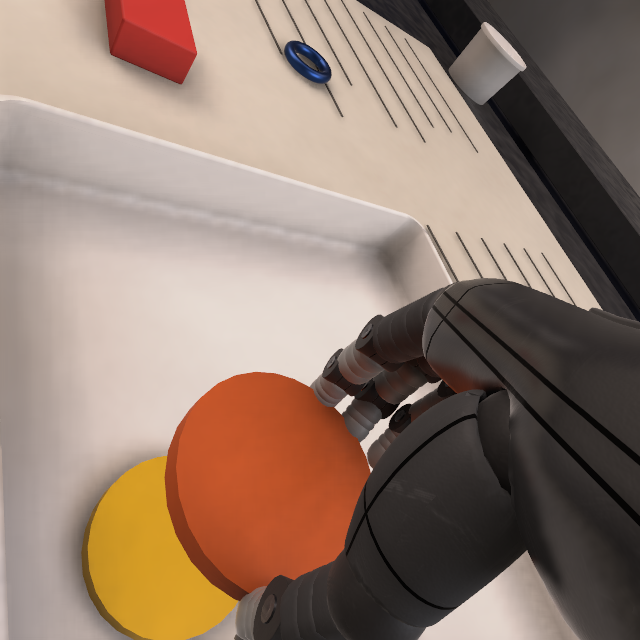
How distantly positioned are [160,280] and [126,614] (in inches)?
6.21

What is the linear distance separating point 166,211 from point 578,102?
2374 mm

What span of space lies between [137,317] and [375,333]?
0.484 feet

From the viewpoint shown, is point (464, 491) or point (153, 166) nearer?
point (464, 491)

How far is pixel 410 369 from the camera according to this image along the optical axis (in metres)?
0.16

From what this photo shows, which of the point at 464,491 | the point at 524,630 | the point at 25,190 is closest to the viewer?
the point at 464,491

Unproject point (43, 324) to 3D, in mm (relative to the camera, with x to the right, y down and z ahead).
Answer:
(-121, 2, 218)

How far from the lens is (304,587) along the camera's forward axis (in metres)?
0.10

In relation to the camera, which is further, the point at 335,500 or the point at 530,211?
the point at 530,211

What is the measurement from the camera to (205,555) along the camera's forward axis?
12.2cm

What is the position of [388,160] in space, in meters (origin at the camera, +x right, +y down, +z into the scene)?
(0.077, -0.179, 0.558)

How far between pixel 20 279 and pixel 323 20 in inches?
24.41

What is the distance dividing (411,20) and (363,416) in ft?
4.04

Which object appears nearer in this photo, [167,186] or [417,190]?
[167,186]

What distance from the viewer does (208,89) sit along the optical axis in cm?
41.1

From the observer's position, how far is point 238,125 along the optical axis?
409 mm

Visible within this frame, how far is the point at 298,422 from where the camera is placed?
16.1 cm

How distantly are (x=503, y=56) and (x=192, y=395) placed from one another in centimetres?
104.9

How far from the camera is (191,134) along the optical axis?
0.36 meters

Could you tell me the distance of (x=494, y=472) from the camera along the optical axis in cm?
7.2

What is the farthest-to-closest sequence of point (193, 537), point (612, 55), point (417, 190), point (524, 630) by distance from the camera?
1. point (612, 55)
2. point (417, 190)
3. point (524, 630)
4. point (193, 537)

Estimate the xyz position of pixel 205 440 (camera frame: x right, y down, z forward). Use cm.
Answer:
(-3.2, 3.3, 13.8)

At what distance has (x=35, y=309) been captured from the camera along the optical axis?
0.22 metres
